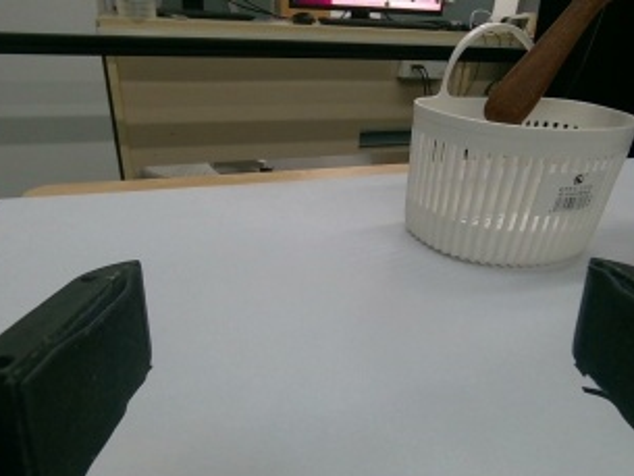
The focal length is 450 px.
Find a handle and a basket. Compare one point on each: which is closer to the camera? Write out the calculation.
Handle: at (512, 100), depth ≈ 32.4 cm
Basket: at (508, 181), depth ≈ 29.4 cm
Comparison: 29.4 < 32.4
Closer to the camera: basket
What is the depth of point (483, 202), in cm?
30.5
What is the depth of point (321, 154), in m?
1.606
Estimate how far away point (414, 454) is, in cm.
18.3
